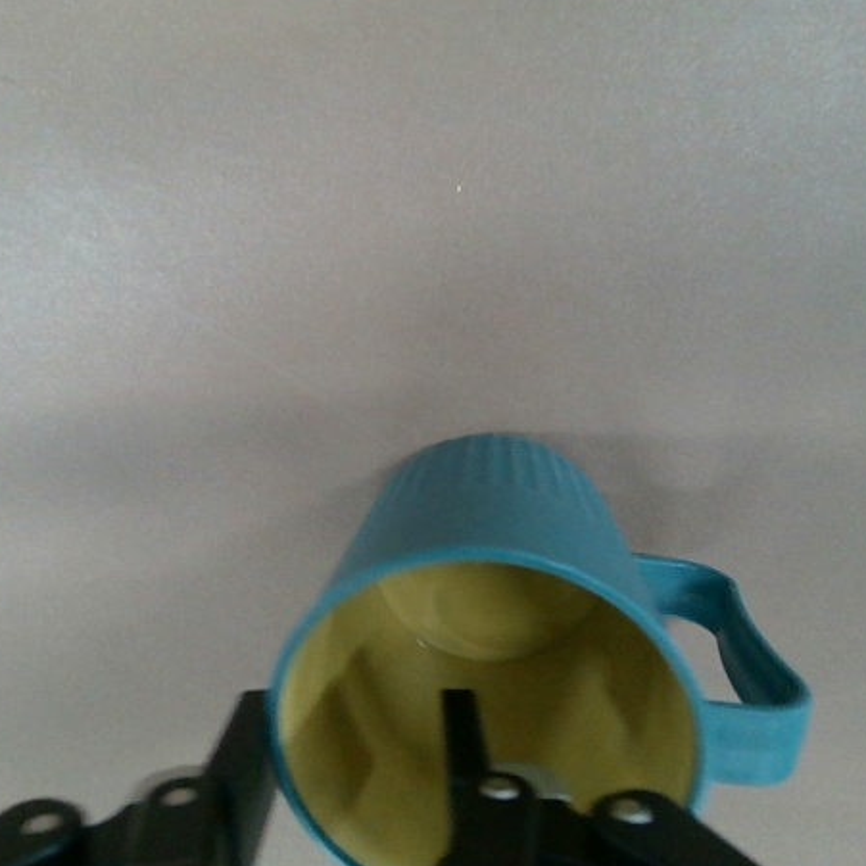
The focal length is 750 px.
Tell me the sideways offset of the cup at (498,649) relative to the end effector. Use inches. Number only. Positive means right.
1.5
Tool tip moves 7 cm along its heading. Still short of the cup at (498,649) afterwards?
No
